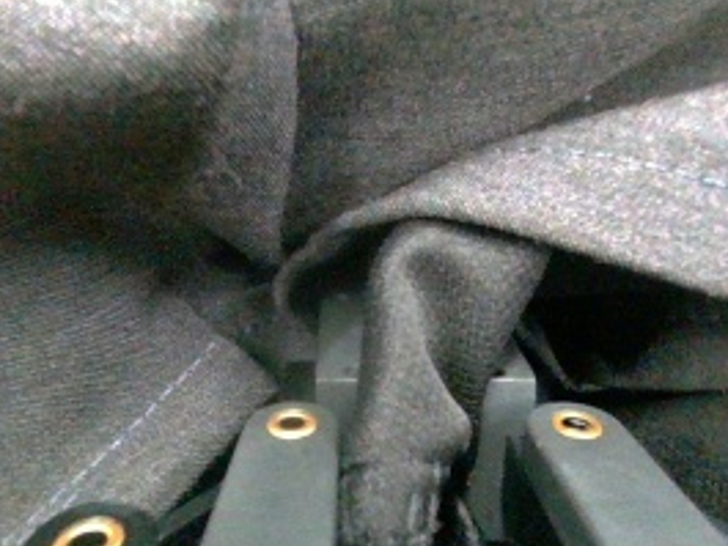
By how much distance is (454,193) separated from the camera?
0.273ft

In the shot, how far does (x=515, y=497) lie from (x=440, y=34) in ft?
0.203

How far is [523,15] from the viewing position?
7.9 cm

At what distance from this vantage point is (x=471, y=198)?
0.082 meters

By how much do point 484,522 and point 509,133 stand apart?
0.185 feet

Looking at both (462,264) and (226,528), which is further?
(462,264)

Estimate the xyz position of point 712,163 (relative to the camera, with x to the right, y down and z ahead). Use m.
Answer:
(0.045, -0.014, 0.079)

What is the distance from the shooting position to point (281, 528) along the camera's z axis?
0.057 metres

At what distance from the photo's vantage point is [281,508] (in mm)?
60

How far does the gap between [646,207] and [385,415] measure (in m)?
0.043

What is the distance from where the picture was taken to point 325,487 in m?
0.063

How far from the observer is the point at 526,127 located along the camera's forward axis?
0.289 ft

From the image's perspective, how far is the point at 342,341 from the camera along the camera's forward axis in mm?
88

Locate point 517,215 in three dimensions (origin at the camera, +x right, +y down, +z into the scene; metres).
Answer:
(0.020, -0.008, 0.080)

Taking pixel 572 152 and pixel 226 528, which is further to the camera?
pixel 572 152

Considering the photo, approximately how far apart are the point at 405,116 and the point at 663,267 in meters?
0.040

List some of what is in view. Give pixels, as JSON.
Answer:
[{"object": "dark fabric", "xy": [37, 171]}]
